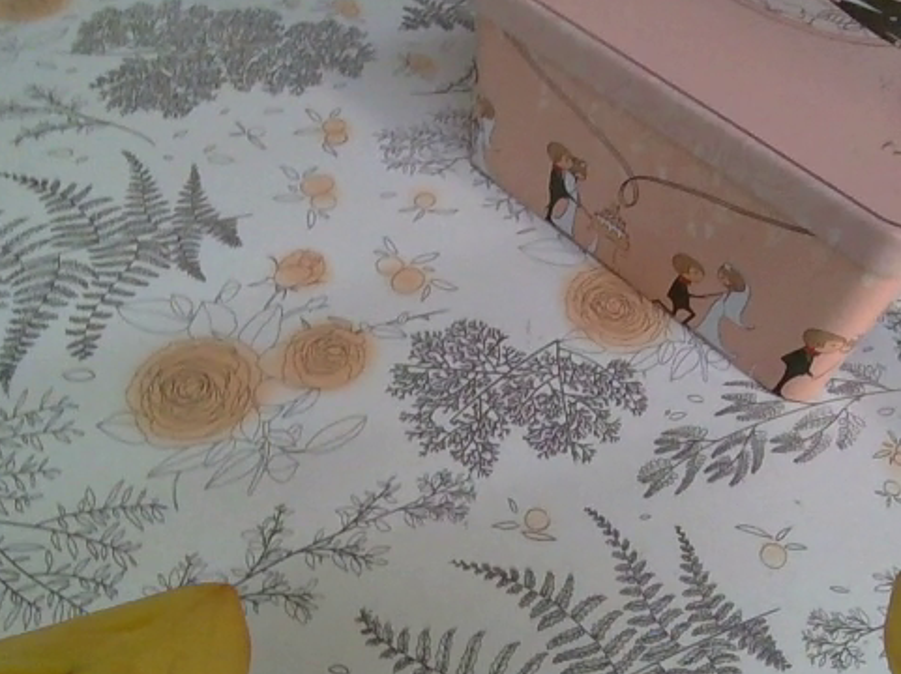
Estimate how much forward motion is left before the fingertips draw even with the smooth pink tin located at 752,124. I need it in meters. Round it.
approx. 0.15m
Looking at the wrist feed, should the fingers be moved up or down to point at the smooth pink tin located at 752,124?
up
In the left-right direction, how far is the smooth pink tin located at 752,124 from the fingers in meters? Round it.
0.05m right
